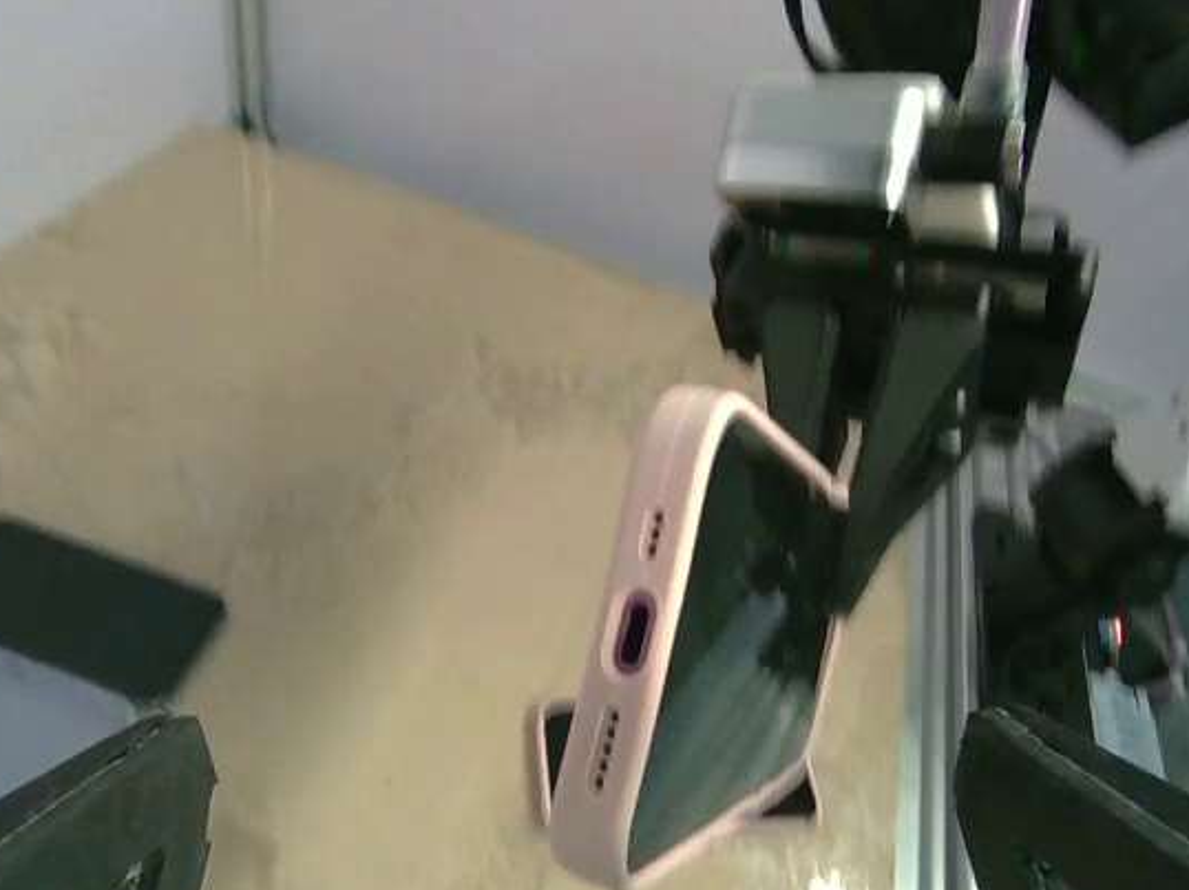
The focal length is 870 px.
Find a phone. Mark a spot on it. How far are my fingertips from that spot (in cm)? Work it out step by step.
Where the fingertips would meet: at (582, 763), depth: about 9.5 cm
Phone: at (703, 687), depth: about 13.7 cm
Forward = object depth - fingertip depth = 13.7 - 9.5 = 4.2 cm
Right of the fingertips: about 2.0 cm
Down from the fingertips: about 0.3 cm
Straight-line distance = sqrt(forward^2 + right^2 + down^2) = sqrt(4.2^2 + 2.0^2 + 0.3^2) = 4.7 cm
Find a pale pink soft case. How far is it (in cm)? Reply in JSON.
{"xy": [615, 718], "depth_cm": 12.0}
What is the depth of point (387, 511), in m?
0.549
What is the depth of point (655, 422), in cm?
12.5
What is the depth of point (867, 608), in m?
0.575
